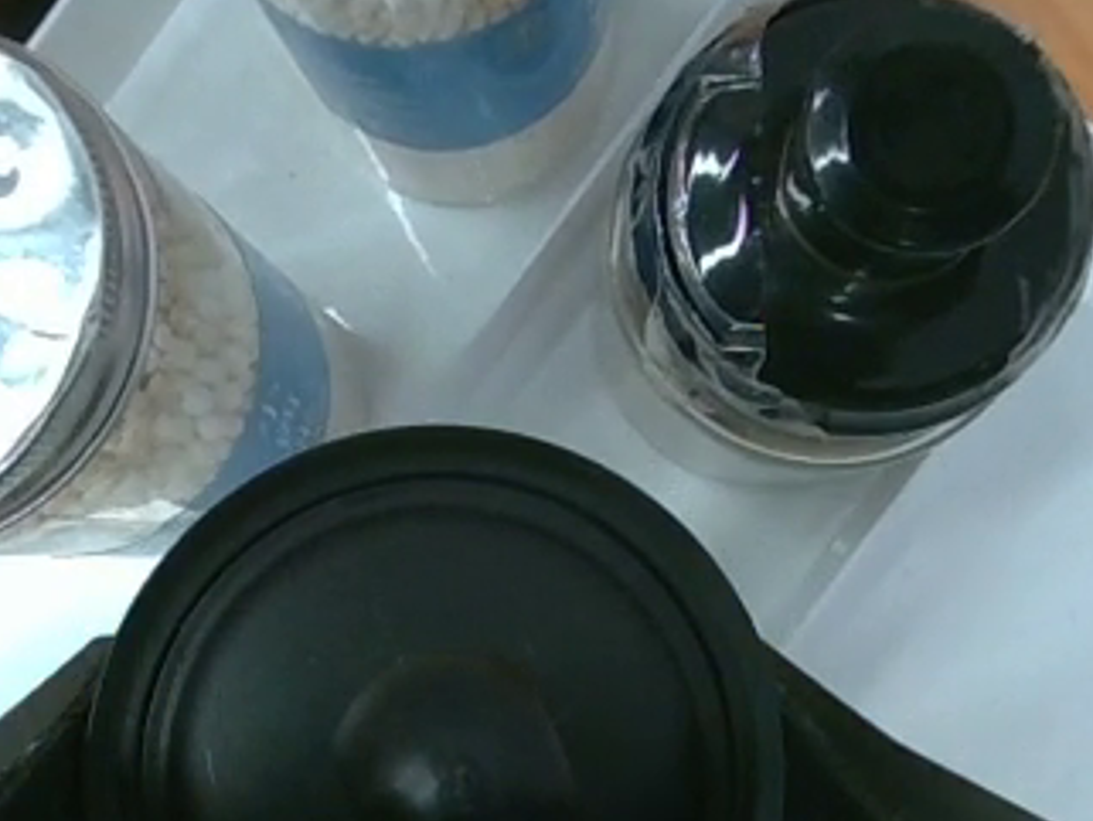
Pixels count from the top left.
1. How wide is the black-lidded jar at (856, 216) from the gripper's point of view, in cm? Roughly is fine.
Around 6 centimeters, I'd say.
